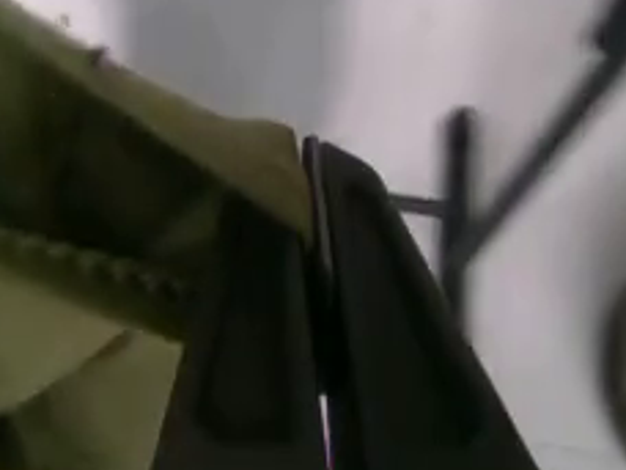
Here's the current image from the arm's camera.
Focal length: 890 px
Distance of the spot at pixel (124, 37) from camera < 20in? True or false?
False.
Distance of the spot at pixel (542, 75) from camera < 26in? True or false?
False.
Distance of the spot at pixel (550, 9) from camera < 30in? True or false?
False.
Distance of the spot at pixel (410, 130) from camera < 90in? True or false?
True.
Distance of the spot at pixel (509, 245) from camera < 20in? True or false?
False.
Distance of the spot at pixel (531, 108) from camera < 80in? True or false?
True.
